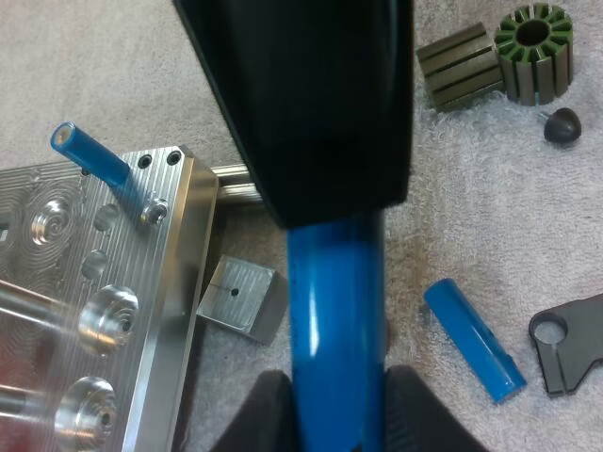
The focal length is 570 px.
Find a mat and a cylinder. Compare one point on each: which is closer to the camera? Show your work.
Mat: at (436, 235), depth ≈ 32.7 cm
Cylinder: at (334, 311), depth ≈ 8.8 cm
Comparison: 8.8 < 32.7
Answer: cylinder
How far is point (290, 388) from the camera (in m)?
0.095
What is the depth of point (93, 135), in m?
0.479
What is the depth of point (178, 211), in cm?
33.8
